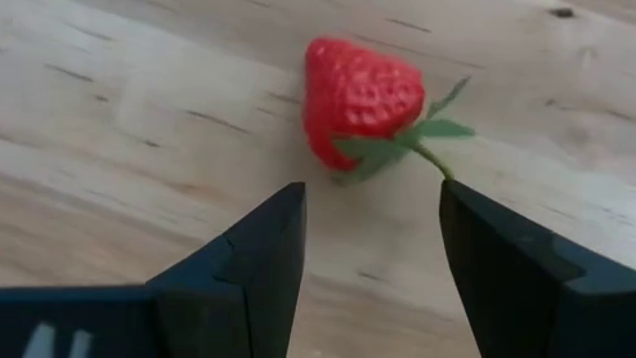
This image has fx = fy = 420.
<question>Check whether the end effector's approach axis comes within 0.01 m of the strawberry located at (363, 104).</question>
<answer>nope</answer>
